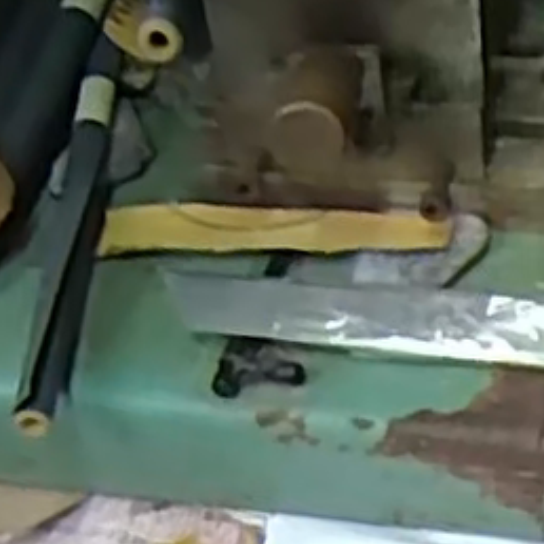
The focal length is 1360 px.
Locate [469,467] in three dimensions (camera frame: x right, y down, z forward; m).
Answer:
(0.048, 0.048, 0.328)

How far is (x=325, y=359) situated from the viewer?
13.56 inches

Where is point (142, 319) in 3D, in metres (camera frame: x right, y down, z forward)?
(-0.035, 0.013, 0.369)

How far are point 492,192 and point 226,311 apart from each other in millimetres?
80

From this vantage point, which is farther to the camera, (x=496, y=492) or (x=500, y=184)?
(x=500, y=184)

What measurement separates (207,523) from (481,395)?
3.40 inches

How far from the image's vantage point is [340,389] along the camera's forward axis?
1.114 feet

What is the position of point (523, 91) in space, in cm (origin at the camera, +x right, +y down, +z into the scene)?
(6.8, -4.9, 36.6)

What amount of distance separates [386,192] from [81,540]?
127mm

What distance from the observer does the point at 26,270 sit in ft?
1.28

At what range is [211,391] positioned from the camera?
1.126 ft

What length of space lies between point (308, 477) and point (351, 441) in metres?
0.02

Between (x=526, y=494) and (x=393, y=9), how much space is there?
125mm

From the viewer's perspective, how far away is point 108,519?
1.225 feet

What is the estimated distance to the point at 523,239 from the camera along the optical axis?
1.212 feet

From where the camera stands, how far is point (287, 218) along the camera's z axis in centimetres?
37.9

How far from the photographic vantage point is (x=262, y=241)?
37.8 centimetres

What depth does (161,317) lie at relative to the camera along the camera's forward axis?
14.40 inches

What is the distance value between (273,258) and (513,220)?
6.7cm
